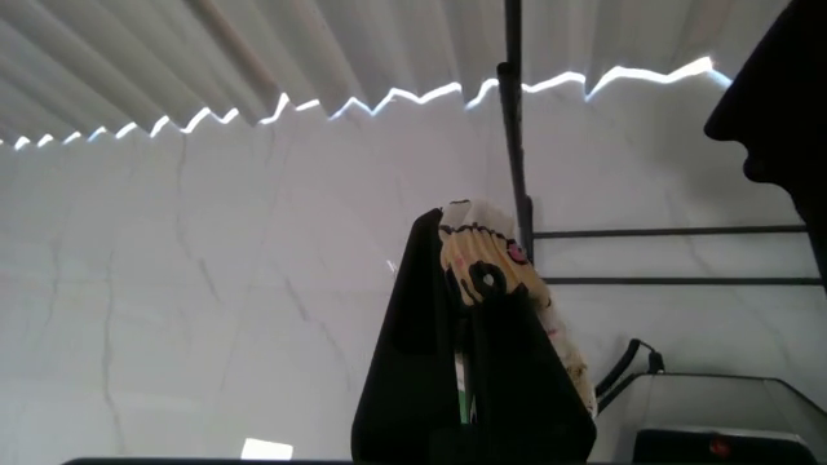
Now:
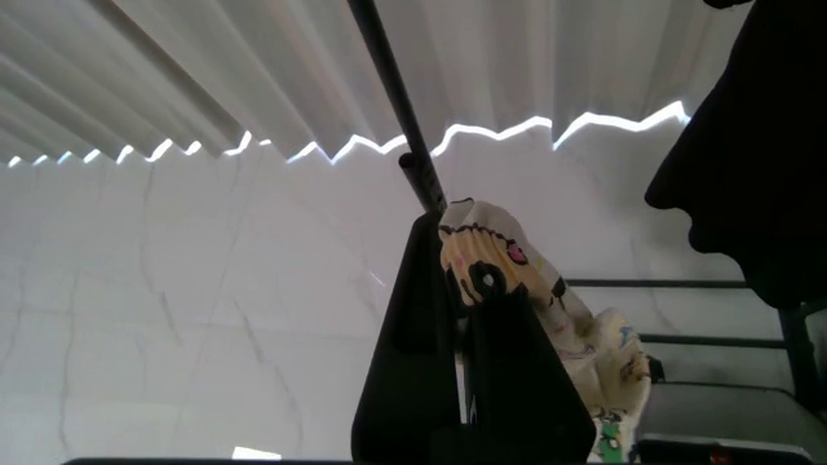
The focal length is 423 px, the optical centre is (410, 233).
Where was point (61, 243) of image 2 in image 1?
[97, 211]
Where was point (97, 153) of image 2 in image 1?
[133, 126]
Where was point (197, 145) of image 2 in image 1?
[234, 112]
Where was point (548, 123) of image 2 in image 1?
[581, 78]
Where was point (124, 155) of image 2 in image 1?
[160, 127]
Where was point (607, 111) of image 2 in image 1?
[637, 65]
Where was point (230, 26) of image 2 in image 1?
out of view
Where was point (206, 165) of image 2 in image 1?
[242, 133]
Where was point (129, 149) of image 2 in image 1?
[165, 120]
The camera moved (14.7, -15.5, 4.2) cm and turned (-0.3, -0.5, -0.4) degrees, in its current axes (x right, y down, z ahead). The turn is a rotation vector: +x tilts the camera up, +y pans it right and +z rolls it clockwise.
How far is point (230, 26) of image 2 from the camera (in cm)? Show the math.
Same point in image 1: out of view, so can't triangulate
Depth by eye ≈ 110.7 cm
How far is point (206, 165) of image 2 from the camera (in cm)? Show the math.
Same point in image 1: (242, 133)
Lens distortion: small
Without the rotation = (242, 133) rotated by (0.3, 0.5, 0.4) degrees = (247, 130)
Shift in x = 247 - 206 = 41 px
Pixels from centre = 247 - 410 = -163 px
Depth = (focal length × move right - pixels from centre × move ahead) / shift = (423 × 14.7 - (-163) × 4.2) / 41 = (6218.1 - (-684.6)) / 41 = 6902.7 / 41 = 168.4 cm
